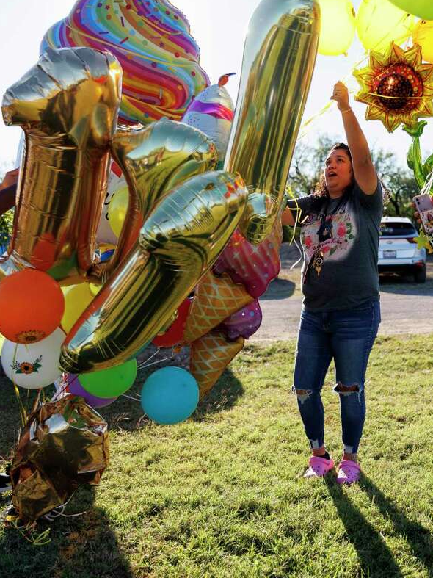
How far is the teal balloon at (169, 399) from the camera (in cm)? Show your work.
Opposite edges: (140, 395), (199, 395)
Real size ≈ 21.3 cm
Size in pixels = 199 − 140 = 59 px
Focal length ≈ 580 px
Distance from the camera = focal length × real size ÷ size in pixels = 580 × 21.3 ÷ 59 = 209.4 cm
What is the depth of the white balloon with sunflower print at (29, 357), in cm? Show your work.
Opposite edges: (0, 358), (59, 358)
Real size ≈ 21.6 cm
Size in pixels = 59 − 0 = 59 px
Distance from the camera = focal length × real size ÷ size in pixels = 580 × 21.6 ÷ 59 = 212.3 cm
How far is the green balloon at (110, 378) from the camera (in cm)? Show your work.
Opposite edges: (79, 383), (137, 365)
Real size ≈ 22.2 cm
Size in pixels = √((137 − 79)² + (383 − 365)²) = 61 px
Distance from the camera = focal length × real size ÷ size in pixels = 580 × 22.2 ÷ 61 = 211.1 cm
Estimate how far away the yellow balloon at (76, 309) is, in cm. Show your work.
Opposite edges: (99, 284), (65, 331)
Real size ≈ 21.5 cm
Size in pixels = √((99 − 65)² + (331 − 284)²) = 58 px
Distance from the camera = focal length × real size ÷ size in pixels = 580 × 21.5 ÷ 58 = 215.0 cm
